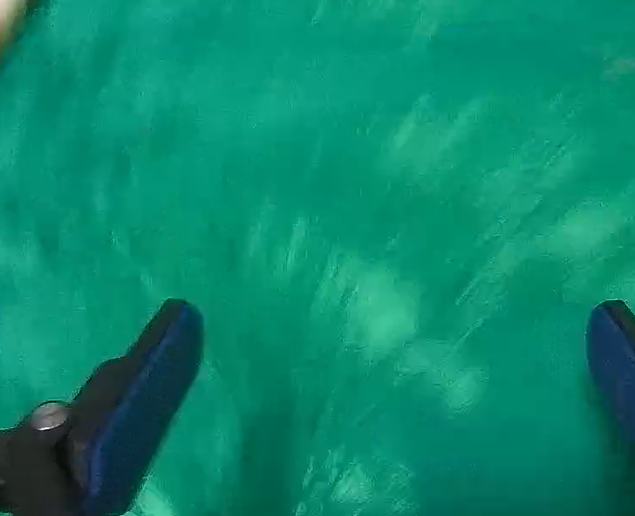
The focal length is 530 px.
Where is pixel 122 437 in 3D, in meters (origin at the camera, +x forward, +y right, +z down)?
(0.083, -0.034, 0.032)

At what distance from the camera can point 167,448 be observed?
0.155 m

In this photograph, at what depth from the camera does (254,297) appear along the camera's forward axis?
0.167 metres

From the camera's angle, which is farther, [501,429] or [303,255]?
[303,255]

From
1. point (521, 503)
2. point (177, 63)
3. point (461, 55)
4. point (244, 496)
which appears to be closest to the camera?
point (521, 503)

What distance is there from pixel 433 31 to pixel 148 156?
12.7 cm

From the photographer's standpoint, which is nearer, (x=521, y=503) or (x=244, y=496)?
(x=521, y=503)

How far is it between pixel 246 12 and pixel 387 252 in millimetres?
148

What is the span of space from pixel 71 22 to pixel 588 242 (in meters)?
0.329

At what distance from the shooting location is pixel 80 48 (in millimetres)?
277

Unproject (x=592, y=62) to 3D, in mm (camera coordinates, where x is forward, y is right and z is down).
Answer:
(157, 97, -67)

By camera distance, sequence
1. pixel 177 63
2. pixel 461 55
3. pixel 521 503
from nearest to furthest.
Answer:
pixel 521 503
pixel 461 55
pixel 177 63

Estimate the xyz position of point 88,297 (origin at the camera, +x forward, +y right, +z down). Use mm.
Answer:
(191, -89, 18)

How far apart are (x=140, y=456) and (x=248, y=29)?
19.6 cm

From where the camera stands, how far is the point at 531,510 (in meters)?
0.114

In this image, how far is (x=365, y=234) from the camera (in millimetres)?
162

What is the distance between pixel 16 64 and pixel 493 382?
0.353 metres

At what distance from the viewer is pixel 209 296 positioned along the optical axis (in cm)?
17.2

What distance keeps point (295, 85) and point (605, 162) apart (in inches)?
4.69

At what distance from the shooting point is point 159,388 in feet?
0.325

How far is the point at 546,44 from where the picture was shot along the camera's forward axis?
6.57 inches

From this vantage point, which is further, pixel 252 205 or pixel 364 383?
pixel 252 205

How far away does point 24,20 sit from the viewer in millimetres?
336
